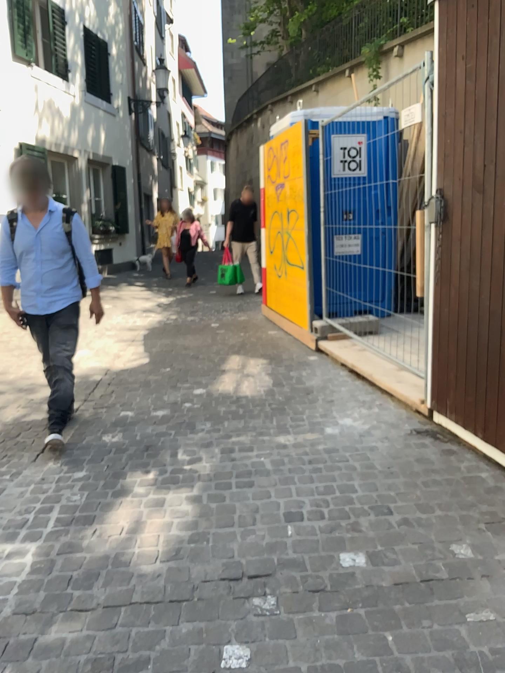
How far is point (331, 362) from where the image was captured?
4941 mm

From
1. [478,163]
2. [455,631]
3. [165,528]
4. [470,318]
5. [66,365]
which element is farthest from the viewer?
[66,365]

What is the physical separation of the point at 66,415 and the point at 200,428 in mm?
824

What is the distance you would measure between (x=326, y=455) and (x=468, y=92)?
1.94m

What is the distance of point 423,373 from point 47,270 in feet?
8.43

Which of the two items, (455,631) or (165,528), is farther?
(165,528)

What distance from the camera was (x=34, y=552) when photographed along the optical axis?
2.31 meters

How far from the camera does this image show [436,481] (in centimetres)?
273

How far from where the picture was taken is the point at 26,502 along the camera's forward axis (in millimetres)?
2725

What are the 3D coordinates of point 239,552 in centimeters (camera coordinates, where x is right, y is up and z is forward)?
(-6, -86, 224)

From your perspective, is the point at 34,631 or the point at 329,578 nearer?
the point at 34,631

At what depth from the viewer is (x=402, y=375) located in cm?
414

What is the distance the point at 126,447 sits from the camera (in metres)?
3.33

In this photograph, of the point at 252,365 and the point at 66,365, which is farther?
the point at 252,365

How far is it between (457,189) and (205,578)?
2.15m

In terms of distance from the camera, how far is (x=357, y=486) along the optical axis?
8.91ft

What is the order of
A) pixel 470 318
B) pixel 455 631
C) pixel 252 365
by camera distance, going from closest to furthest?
pixel 455 631 → pixel 470 318 → pixel 252 365

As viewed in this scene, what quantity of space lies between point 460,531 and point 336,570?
0.58 meters

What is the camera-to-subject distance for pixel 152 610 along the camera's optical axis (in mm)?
1942

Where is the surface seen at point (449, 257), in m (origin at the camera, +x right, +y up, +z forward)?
(1.01, 0.40, 2.94)

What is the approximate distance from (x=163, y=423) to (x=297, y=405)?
923mm

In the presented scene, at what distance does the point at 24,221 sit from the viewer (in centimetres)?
340

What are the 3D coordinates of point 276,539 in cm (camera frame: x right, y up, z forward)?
(9, -83, 232)
